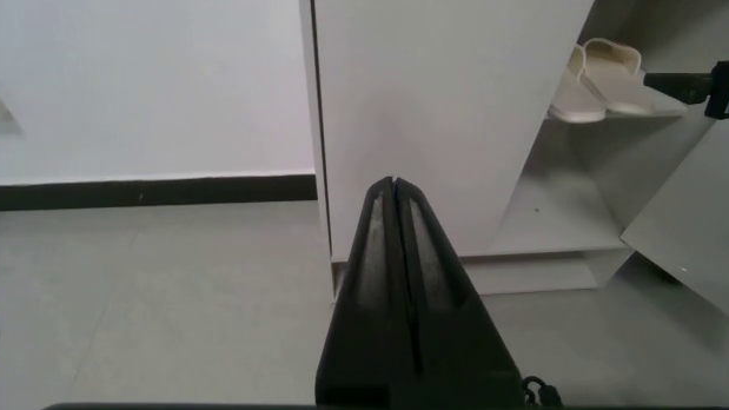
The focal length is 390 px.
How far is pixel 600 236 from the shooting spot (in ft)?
2.045

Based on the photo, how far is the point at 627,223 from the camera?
24.47 inches

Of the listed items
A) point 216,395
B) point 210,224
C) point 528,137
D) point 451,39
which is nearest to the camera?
point 451,39

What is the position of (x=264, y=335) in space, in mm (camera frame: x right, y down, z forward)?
(-169, 218, 636)

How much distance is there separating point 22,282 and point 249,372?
46.0cm

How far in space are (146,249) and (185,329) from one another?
0.631 feet

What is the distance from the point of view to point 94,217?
0.761m

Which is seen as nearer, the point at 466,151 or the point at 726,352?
the point at 466,151

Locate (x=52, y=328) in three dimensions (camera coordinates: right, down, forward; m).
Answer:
(-0.526, 0.208, 0.628)

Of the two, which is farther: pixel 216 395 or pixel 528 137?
pixel 216 395

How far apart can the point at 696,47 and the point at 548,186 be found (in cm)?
28.0

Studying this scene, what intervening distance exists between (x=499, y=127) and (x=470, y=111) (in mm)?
45

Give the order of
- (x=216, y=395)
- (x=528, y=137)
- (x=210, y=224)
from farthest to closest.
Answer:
(x=210, y=224) → (x=216, y=395) → (x=528, y=137)

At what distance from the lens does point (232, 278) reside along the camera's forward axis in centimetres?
69.6

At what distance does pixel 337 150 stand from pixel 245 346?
392mm

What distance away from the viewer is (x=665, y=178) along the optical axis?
53.9 centimetres

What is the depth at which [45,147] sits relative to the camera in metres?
0.678

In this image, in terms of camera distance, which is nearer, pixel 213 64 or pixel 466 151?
pixel 466 151

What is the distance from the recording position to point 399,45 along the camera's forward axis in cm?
34.7

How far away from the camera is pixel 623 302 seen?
0.717 m

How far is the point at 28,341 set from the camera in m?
0.613

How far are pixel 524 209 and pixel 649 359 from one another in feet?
1.105

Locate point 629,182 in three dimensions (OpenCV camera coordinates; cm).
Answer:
(42.6, -3.7, 61.1)
